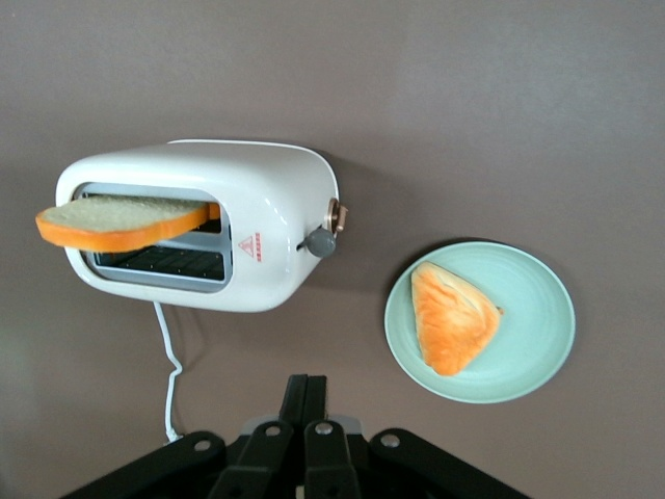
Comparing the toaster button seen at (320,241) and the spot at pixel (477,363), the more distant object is the spot at pixel (477,363).
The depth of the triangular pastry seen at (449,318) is forty-two centimetres.
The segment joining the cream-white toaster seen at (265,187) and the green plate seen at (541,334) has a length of thirty-four centimetres.
